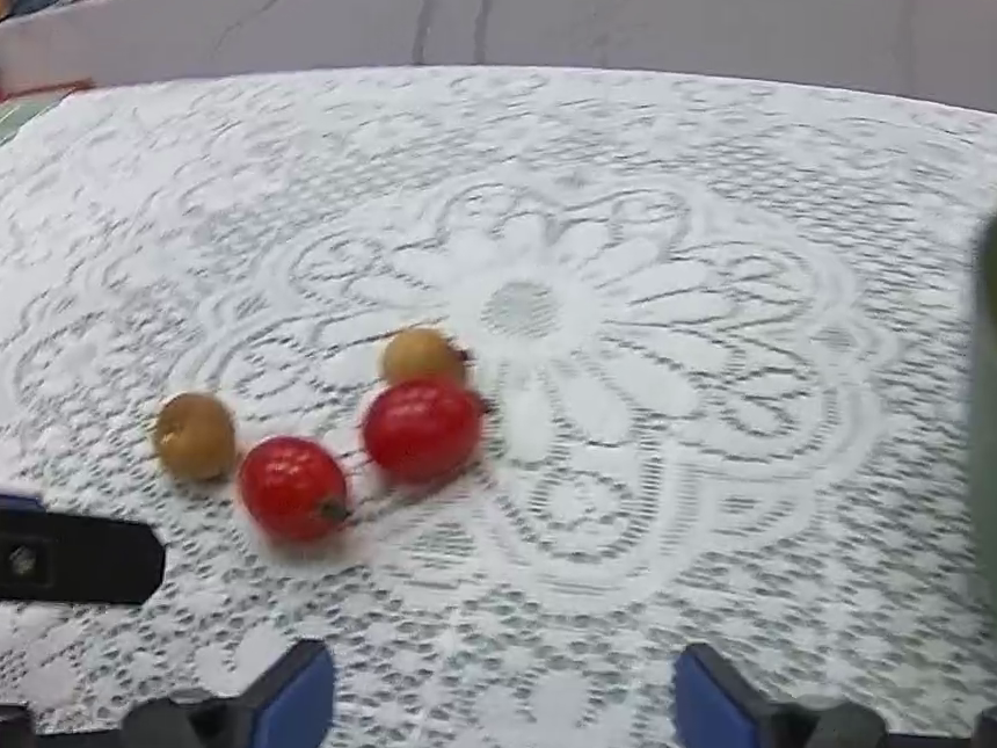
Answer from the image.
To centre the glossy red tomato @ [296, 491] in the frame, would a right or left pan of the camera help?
Left
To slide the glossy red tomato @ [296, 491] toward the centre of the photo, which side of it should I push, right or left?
Left
